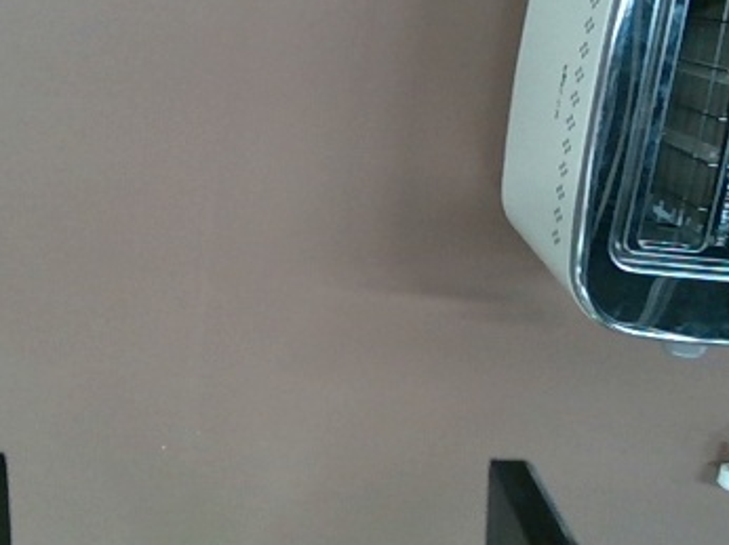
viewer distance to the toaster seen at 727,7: 41.6 centimetres
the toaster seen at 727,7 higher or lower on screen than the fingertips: higher
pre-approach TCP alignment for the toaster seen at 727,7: 22.9 centimetres right, then 11.9 centimetres up
